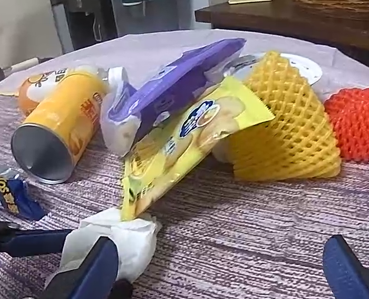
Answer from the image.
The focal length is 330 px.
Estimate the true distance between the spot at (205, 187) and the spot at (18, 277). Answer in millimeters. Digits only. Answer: 165
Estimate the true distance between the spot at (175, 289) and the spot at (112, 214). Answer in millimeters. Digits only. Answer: 70
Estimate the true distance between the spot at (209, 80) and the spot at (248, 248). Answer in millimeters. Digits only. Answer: 149
